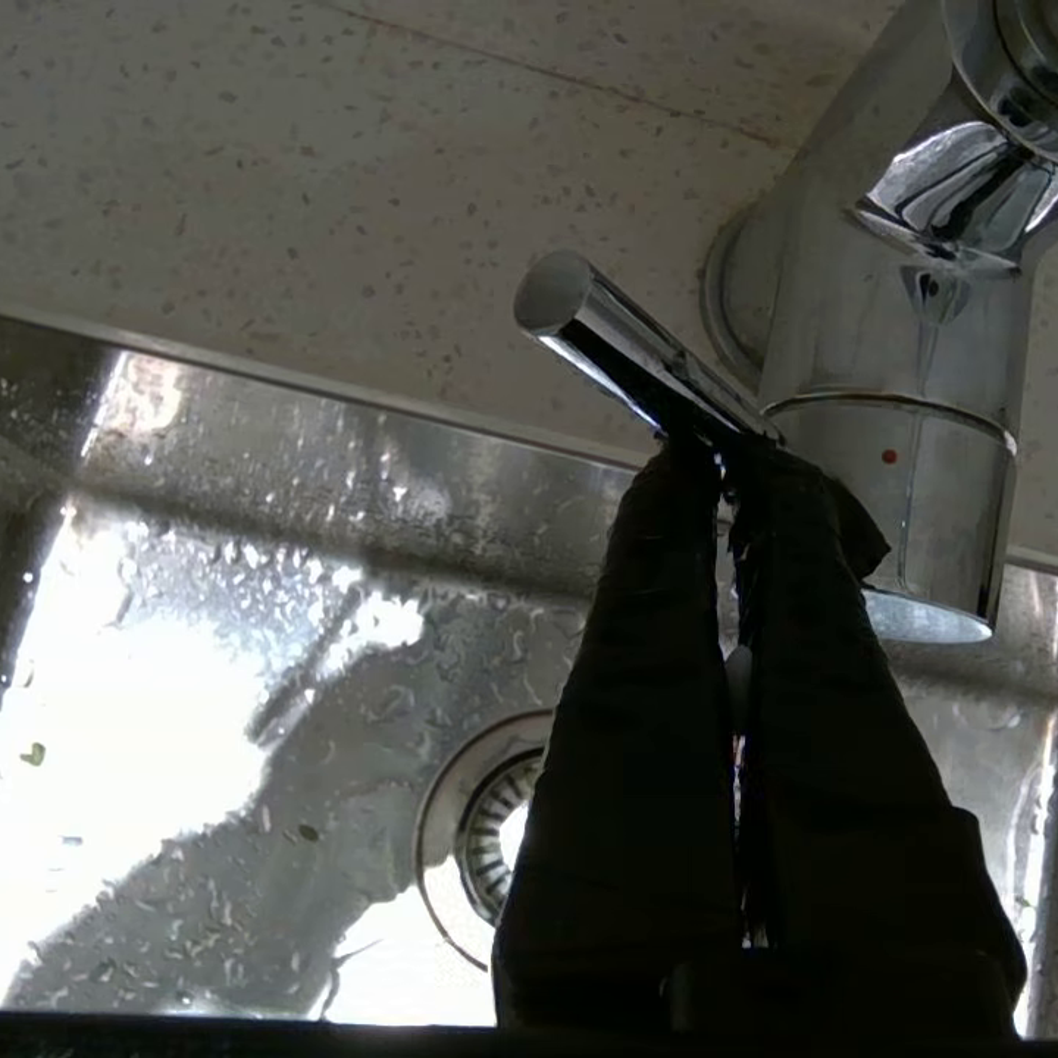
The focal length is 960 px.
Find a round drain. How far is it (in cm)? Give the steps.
Location: (476, 805)
Endpoints: (443, 935), (499, 721)
Size in pixels = √((499 - 443)² + (935 - 721)²) = 221 px
Actual size ≈ 9.0 cm
Distance from the camera = focal length × actual size / size in pixels = 960 × 9.0 / 221 = 39.1 cm
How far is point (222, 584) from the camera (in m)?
0.397
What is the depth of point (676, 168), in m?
0.234
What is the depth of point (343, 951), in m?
0.392
